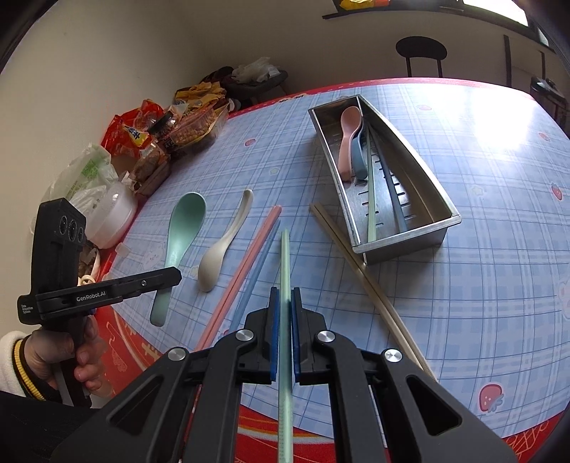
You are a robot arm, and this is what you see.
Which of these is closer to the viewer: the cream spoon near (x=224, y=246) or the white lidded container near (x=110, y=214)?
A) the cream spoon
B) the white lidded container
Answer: A
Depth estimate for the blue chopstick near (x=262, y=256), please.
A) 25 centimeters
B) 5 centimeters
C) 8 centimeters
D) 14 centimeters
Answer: A
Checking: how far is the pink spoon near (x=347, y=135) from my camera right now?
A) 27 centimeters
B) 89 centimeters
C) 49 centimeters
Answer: A
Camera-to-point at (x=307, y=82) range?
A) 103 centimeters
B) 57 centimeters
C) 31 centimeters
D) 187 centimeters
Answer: A
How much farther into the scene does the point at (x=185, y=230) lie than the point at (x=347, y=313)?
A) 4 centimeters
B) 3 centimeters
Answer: A
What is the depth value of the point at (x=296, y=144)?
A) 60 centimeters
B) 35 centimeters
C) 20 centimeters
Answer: B
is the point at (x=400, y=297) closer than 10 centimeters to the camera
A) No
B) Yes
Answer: A
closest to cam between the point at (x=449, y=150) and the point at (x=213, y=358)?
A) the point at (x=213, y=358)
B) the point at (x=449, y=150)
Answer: A
